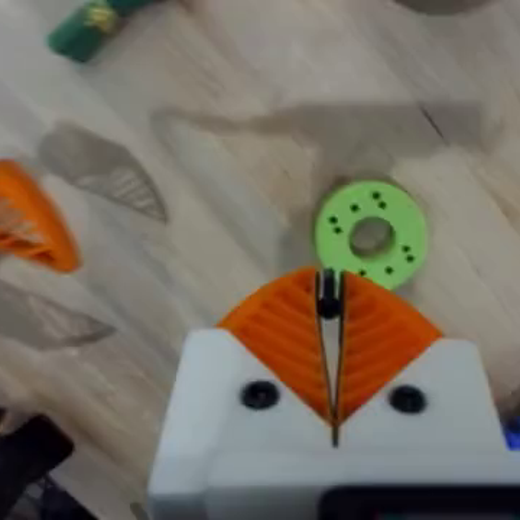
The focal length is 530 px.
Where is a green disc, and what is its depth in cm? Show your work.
Position in the image: (369, 233)
Opposite edges: (319, 211), (425, 249)
Size in the image = √((425 - 319)² + (249 - 211)²) = 113 px
Actual size ≈ 8.9 cm
Distance from the camera = focal length × actual size / size in the image = 530 × 8.9 / 113 = 41.7 cm
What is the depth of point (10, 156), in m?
0.400
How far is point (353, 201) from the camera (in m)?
0.405
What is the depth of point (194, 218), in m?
0.421
